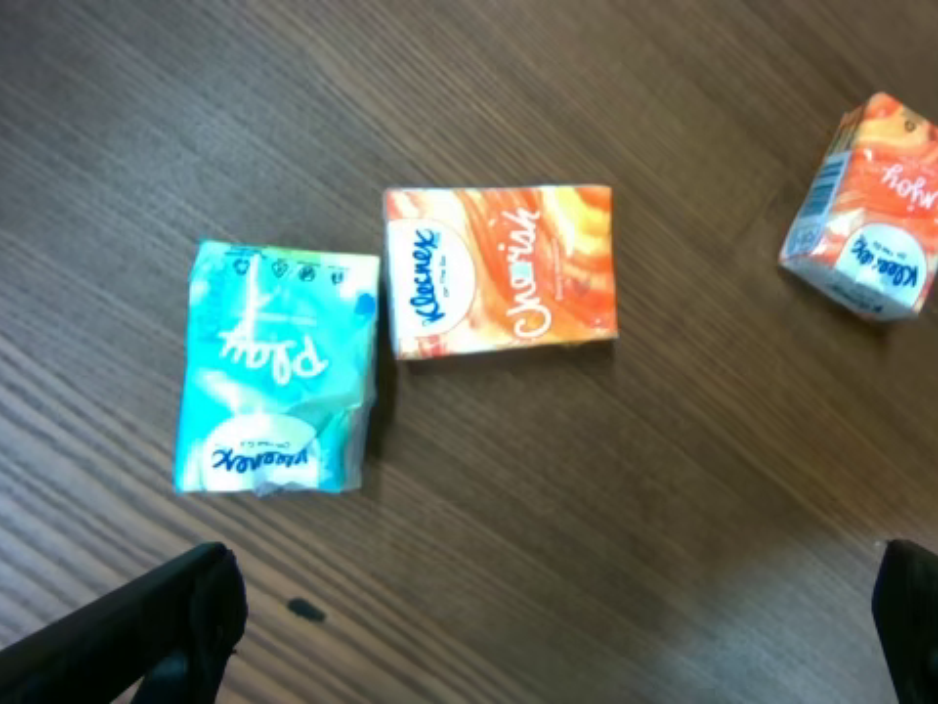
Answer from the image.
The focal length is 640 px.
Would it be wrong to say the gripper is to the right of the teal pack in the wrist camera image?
No.
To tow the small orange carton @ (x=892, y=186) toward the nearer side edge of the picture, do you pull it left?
No.
